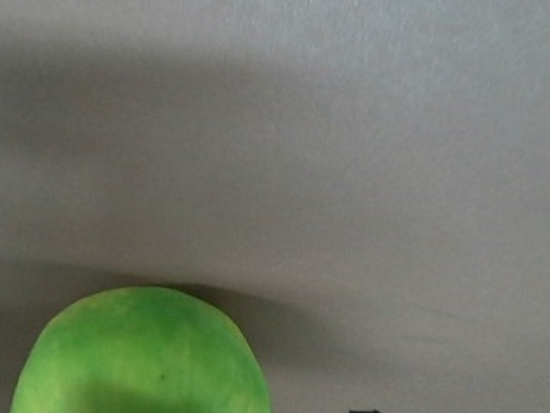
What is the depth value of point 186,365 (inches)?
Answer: 7.0
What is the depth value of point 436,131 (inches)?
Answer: 8.5
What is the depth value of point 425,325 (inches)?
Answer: 9.2
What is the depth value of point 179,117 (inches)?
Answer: 8.3
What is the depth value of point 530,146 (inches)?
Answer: 8.7
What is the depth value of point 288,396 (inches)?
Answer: 9.3
